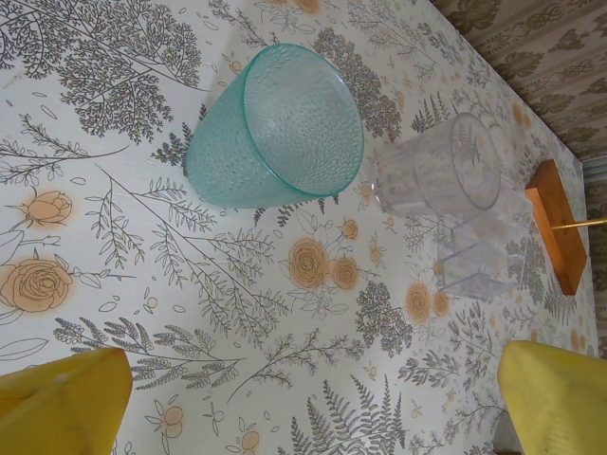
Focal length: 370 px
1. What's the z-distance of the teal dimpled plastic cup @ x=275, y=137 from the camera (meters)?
0.248 m from the camera.
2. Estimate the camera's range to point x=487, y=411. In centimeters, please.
Maybe 43.3 cm.
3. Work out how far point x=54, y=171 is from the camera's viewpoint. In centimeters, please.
The camera is 19.4 cm from point x=54, y=171.
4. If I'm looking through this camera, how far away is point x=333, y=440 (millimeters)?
Point x=333, y=440 sits about 286 mm away.
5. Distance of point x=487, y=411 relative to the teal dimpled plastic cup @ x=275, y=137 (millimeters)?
408 mm
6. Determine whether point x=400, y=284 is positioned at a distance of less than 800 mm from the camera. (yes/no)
yes
